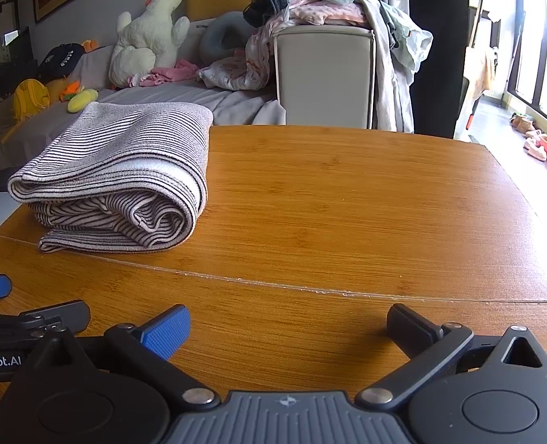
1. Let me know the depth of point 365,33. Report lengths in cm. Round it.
58 centimeters
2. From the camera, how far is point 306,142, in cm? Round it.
34 centimeters
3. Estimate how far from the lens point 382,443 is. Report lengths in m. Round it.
0.04 meters
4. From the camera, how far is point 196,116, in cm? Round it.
26 centimeters
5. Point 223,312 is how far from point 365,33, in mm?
691 millimeters
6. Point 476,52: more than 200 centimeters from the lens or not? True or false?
false
